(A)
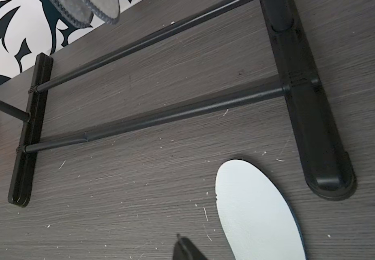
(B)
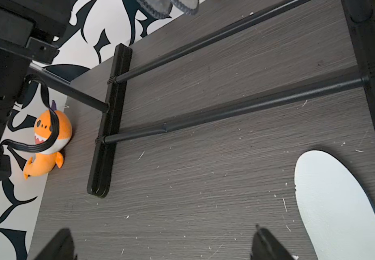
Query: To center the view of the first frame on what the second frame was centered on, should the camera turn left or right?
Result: left
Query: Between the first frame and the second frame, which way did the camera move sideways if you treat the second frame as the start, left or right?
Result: right
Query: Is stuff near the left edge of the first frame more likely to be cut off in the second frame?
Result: no
